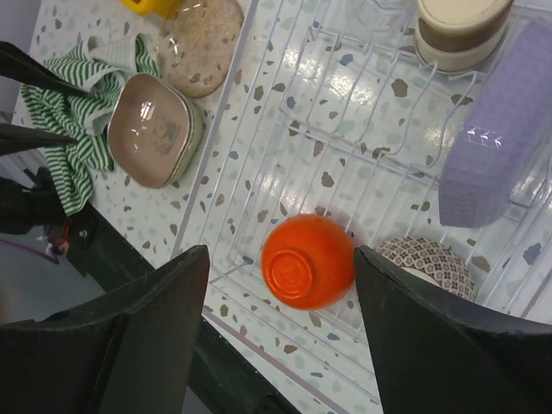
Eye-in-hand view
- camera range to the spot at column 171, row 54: 50.5 cm
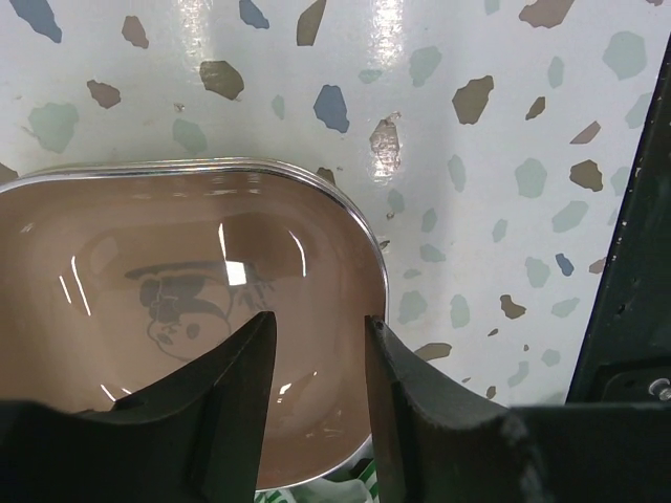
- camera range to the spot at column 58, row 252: 15.2 cm
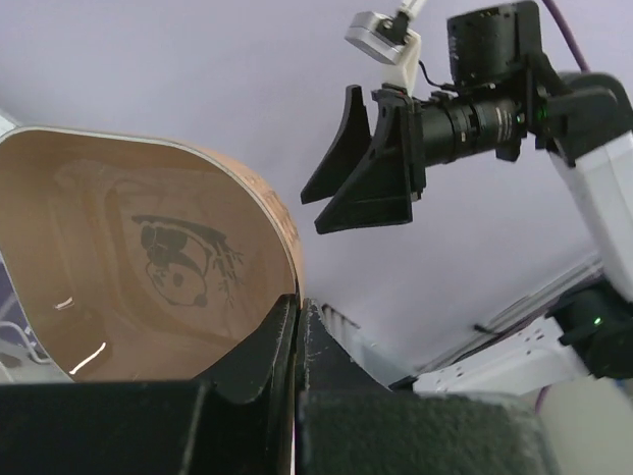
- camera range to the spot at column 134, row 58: 56.8 cm
